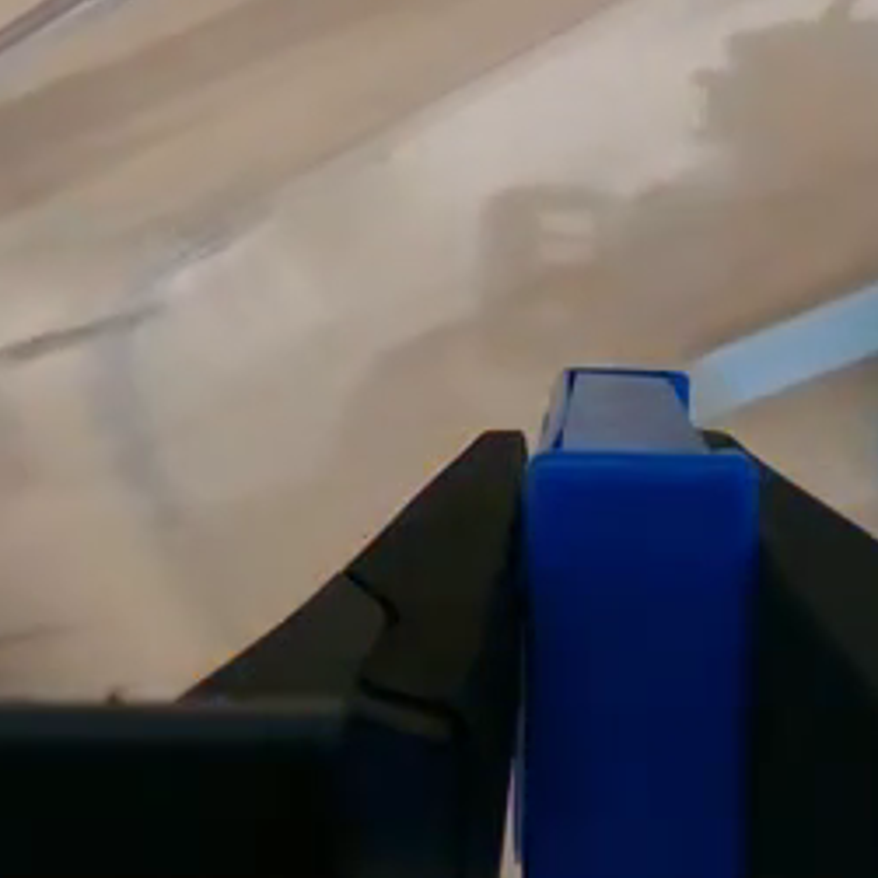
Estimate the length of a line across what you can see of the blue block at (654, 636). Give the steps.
True size: about 1.5 cm
Edges: (531, 635), (748, 638)
Size in the image = sqrt((748 - 531)^2 + (638 - 635)^2) = 217 px
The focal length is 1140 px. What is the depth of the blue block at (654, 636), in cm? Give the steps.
Distance from the camera = focal length * true size / size in the image = 1140 * 1.5 / 217 = 7.9 cm
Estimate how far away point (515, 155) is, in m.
0.174
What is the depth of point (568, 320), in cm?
17.6
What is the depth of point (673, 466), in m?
0.078
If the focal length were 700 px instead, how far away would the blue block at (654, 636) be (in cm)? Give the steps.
Distance from the camera = focal length * true size / size in the image = 700 * 1.5 / 217 = 4.8 cm
